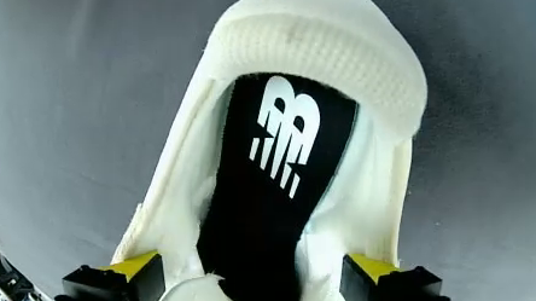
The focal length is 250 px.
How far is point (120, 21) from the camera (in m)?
0.143
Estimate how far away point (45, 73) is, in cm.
17.0
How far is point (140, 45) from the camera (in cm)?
14.9
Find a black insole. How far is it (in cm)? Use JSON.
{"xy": [287, 123], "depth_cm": 12.0}
